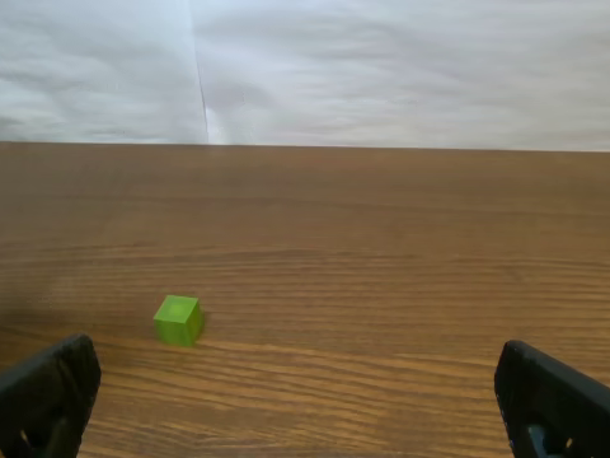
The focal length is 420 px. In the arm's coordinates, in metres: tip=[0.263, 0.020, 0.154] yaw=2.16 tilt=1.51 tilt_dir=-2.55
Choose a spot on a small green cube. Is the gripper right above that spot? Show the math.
Small green cube: at (178, 317)
Spot straight below the gripper: below the image
Offset right in the image ~ -0.096 m
Offset up in the image ~ 0.164 m
Image right, in the arm's axes = (cos(yaw), sin(yaw)) = (cos(2.16), sin(2.16)) = (-0.556, 0.831)
Image up, in the arm's axes = (-sin(yaw), cos(yaw)) = (-0.831, -0.556)
Move = offset right * image right + offset up * image up = -0.096 * (-0.556, 0.831) + 0.164 * (-0.831, -0.556) = (-0.083, -0.171) m
Target = tip + move = (0.263, 0.020) + (-0.083, -0.171) = (0.180, -0.151) m
Distance to move = sqrt((-0.083)**2 + (-0.171)**2) = 0.190 m
Lined up (within 0.02 m)? 0.190 >= 0.02, so no
